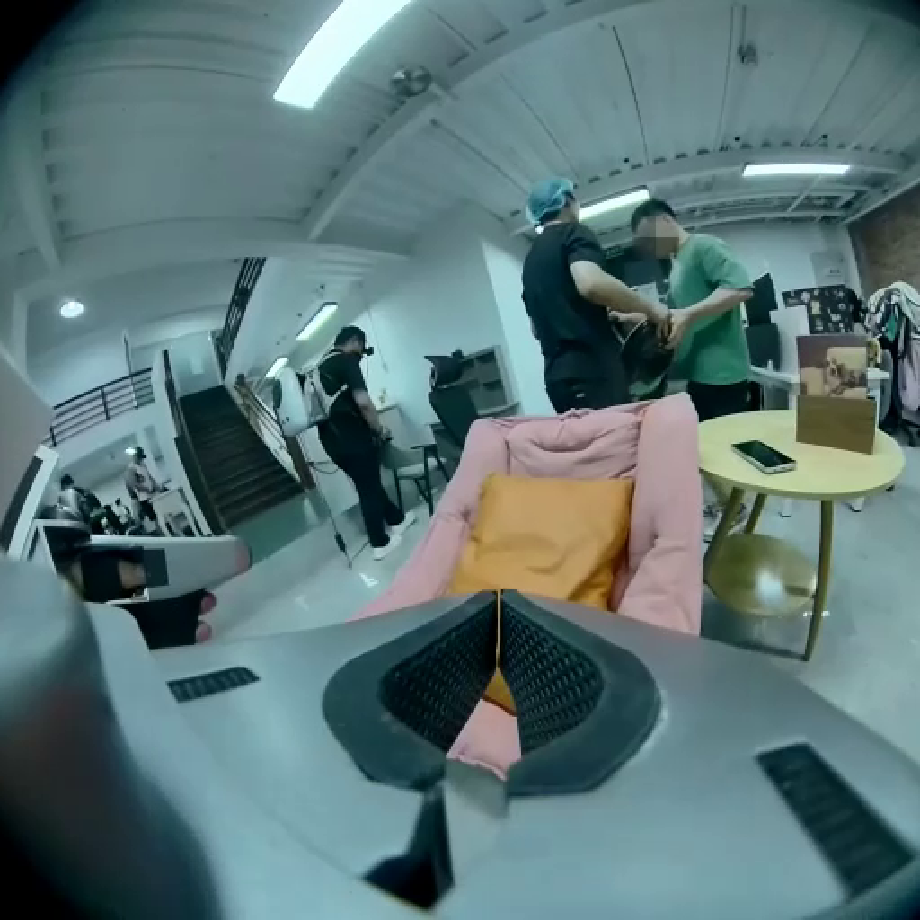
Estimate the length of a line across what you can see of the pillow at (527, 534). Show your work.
Actual size: about 33.3 cm
Edges: (472, 528), (624, 546)
Apparent size = sqrt((624 - 472)^2 + (546 - 528)^2) = 153 px
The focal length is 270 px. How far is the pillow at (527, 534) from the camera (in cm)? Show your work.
Distance from the camera = focal length * actual size / apparent size = 270 * 33.3 / 153 = 58.8 cm
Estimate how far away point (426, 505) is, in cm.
252.4
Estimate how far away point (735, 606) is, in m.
0.550
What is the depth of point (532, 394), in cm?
273.3
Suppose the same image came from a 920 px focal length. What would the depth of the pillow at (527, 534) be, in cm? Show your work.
Distance from the camera = focal length * actual size / apparent size = 920 * 33.3 / 153 = 200.2 cm
